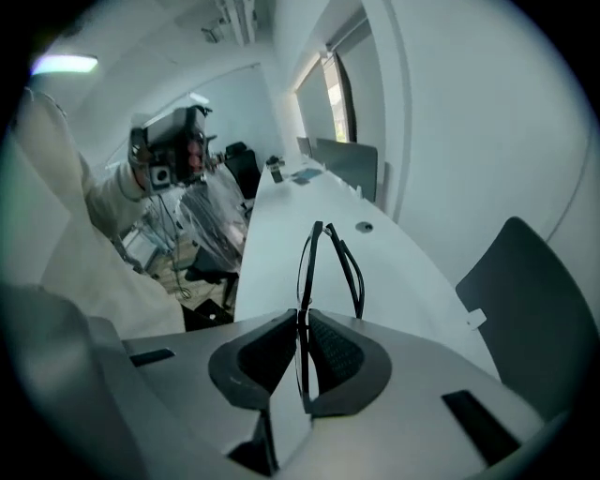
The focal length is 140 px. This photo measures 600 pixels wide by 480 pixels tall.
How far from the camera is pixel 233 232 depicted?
81.3 centimetres

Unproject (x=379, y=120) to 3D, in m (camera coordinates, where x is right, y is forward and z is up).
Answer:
(0.457, 0.644, 0.727)

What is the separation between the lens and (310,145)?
120.6 centimetres

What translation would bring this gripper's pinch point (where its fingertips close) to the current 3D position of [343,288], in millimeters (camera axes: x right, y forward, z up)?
(113, 250, -74)

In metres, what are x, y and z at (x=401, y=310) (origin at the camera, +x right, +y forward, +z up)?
(0.235, 0.279, -0.169)

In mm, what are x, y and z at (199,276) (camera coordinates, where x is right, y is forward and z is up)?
(-742, 856, -255)

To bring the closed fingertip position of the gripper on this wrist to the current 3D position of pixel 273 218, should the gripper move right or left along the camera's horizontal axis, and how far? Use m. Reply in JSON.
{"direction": "left", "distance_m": 0.136}

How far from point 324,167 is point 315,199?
1.607 feet

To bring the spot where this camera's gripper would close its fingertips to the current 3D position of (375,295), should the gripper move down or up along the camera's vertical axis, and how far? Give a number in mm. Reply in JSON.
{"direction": "down", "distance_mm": 87}

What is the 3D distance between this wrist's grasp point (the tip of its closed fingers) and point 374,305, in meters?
0.288

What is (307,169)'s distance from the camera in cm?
109.7

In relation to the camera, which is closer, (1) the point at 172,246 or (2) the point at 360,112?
(2) the point at 360,112

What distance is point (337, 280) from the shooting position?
0.375 metres

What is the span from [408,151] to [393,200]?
0.668 ft

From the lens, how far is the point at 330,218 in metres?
0.572

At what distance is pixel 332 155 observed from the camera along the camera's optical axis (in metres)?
0.795

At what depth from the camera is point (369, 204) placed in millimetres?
594

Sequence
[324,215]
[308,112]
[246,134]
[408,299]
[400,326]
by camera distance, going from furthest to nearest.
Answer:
[246,134] → [308,112] → [324,215] → [408,299] → [400,326]

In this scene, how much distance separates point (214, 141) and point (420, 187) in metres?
2.615

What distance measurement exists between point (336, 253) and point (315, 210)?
0.268 metres

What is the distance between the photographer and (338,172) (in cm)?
80.6

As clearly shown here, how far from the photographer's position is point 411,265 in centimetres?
35.2

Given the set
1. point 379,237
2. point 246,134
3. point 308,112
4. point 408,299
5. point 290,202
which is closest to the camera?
point 408,299

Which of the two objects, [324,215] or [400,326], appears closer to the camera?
[400,326]

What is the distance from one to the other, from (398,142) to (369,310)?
20.93 inches

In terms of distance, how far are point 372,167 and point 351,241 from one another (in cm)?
29.8
